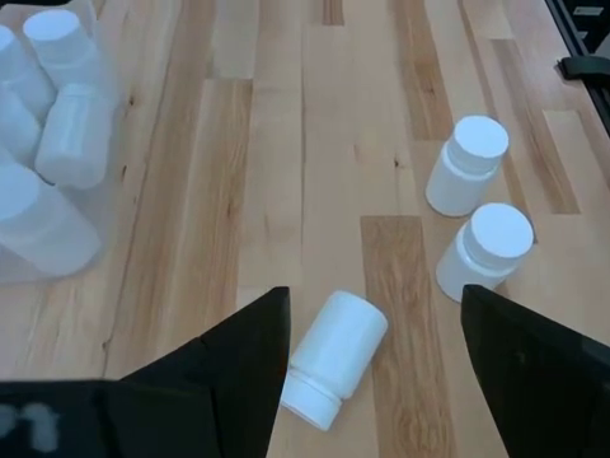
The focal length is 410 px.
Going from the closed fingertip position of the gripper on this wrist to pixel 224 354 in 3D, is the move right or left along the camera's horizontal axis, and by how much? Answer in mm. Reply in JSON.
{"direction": "left", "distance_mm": 34}

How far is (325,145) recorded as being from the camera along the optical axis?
0.342 m

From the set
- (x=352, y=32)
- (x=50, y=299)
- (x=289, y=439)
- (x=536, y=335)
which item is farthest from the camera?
(x=352, y=32)

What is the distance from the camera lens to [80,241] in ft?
0.909

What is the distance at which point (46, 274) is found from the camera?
0.931 ft

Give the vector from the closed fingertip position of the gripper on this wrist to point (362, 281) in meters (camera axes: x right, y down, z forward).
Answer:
(0.020, 0.016, 0.175)

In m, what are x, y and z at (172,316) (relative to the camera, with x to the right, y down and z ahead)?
(-0.085, 0.056, 0.274)

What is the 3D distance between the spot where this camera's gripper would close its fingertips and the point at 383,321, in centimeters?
13.2

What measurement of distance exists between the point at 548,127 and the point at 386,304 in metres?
0.229

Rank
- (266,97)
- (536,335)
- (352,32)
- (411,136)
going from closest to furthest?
(536,335), (411,136), (266,97), (352,32)

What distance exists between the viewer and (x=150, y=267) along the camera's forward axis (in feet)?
0.955

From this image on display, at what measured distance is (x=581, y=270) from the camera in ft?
0.926

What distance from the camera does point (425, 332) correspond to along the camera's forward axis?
26.4cm

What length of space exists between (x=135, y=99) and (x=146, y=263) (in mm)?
160

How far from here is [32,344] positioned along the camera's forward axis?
26.8cm

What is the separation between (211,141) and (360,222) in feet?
0.459

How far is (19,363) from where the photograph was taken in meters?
0.262

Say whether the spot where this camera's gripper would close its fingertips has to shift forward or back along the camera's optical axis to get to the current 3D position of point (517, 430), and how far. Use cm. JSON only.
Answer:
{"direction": "back", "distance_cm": 3.2}

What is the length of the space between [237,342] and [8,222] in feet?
0.698

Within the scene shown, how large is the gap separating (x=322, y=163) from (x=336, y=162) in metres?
0.011

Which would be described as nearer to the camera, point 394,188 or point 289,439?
point 289,439

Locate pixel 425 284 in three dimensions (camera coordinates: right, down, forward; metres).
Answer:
(0.084, 0.039, 0.280)

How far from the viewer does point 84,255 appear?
0.286m

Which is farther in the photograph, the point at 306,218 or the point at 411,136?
the point at 411,136

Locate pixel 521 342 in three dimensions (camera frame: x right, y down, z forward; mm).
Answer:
(40, 21, 73)

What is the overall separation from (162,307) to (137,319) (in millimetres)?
16

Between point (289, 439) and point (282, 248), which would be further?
point (282, 248)
